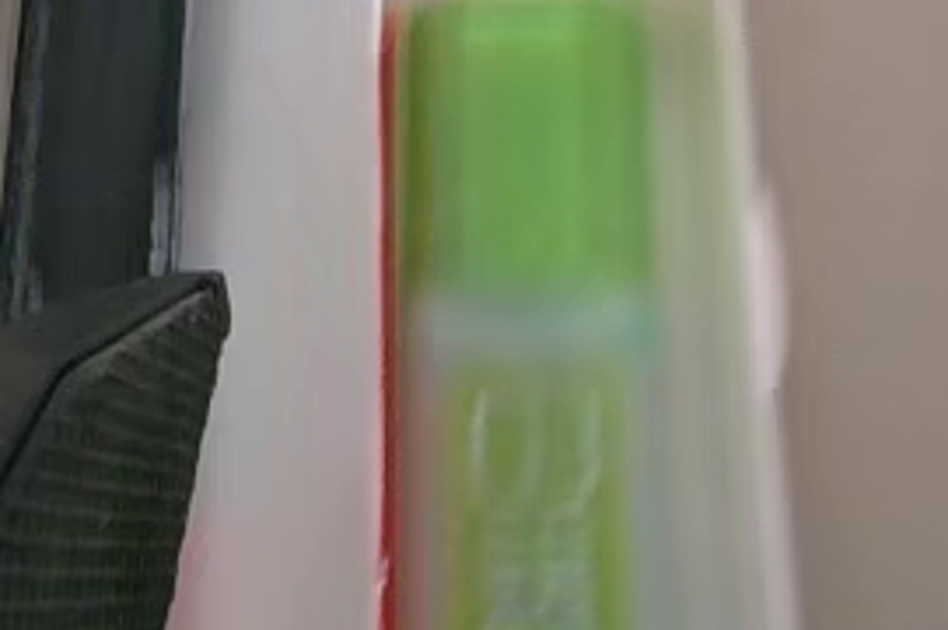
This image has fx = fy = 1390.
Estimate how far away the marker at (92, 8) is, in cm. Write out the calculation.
True size ≈ 1.8 cm
Edge pixels: (23, 2), (187, 17)
Size in pixels = √((187 - 23)² + (17 - 2)²) = 165 px
Depth = focal length × true size / size in pixels = 1390 × 1.8 / 165 = 15.2 cm
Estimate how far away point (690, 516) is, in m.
0.14
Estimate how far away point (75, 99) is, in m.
0.15
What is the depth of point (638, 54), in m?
0.15
